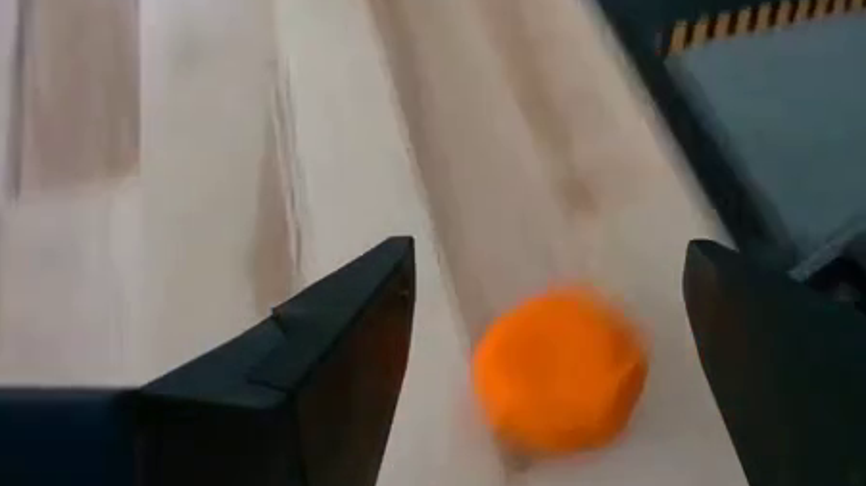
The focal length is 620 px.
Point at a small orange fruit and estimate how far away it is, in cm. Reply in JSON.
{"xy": [559, 365], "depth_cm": 15.6}
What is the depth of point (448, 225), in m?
0.208
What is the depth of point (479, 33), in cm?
26.3
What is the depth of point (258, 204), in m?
0.207
